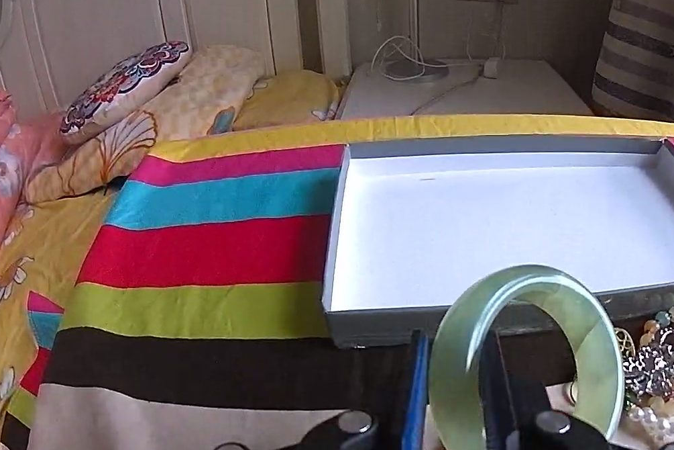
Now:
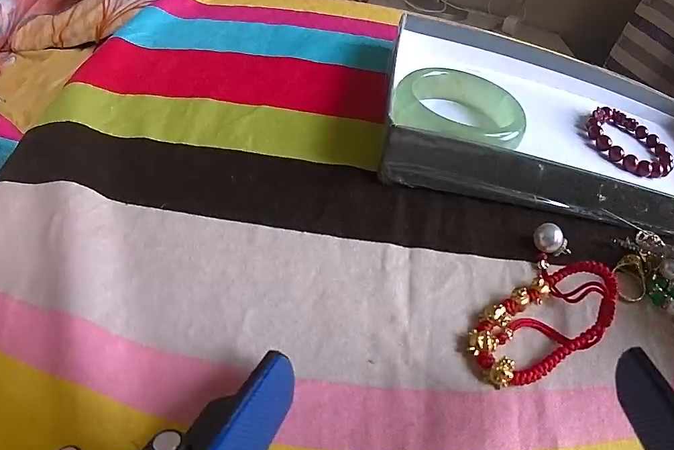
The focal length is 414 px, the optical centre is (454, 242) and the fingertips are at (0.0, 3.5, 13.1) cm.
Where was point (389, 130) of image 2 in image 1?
[325, 316]
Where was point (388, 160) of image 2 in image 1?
[335, 336]
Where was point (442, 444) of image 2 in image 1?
out of view
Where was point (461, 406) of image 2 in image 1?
out of view
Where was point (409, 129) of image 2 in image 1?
[342, 312]
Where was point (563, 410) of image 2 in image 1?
out of view
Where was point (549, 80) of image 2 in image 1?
[510, 162]
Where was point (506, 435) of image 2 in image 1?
out of view
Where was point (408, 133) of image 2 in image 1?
[342, 314]
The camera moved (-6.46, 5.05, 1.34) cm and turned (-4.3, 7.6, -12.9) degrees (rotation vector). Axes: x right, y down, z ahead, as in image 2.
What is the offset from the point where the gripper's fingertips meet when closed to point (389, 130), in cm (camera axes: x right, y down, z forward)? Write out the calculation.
In image 1: (325, 316)
Lens distortion: small
With the camera's turn undone = (325, 316) rotated by (4.3, -7.6, 12.9) degrees = (253, 249)
Disparity in x = 253 − 389 = -136 px
Pixels from centre = 253 − 454 = -201 px
Depth = (focal length × move right − pixels from centre × move ahead) ÷ disparity = (414 × (-6.46) − (-201) × 1.34) ÷ (-136) = (-2674.44 − (-269.34)) ÷ (-136) = -2405.1 ÷ (-136) = 17.7 cm
Right of the camera ≈ -2.9 cm
Down from the camera ≈ -4.9 cm
From the fingertips = (right, down, depth) − fingertips = (-2.9, -4.9, 17.7) − (0.0, 3.5, 13.1) = (-2.9, -8.4, 4.6) cm
Between the fingers? no
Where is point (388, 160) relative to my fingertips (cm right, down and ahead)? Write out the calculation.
In image 1: (335, 336)
Lens distortion: small
With the camera's turn undone = (335, 336) rotated by (4.3, -7.6, 12.9) degrees = (259, 272)
Disparity in x = 259 − 388 = -129 px
Pixels from centre = 259 − 454 = -195 px
Depth = (focal length × move right − pixels from centre × move ahead) ÷ disparity = (414 × (-6.46) − (-195) × 1.34) ÷ (-129) = (-2674.44 − (-261.3)) ÷ (-129) = -2413.14 ÷ (-129) = 18.7 cm
Right of the camera ≈ -3.1 cm
Down from the camera ≈ -3.8 cm
From the fingertips = (right, down, depth) − fingertips = (-3.1, -3.8, 18.7) − (0.0, 3.5, 13.1) = (-3.1, -7.3, 5.6) cm
Between the fingers? no
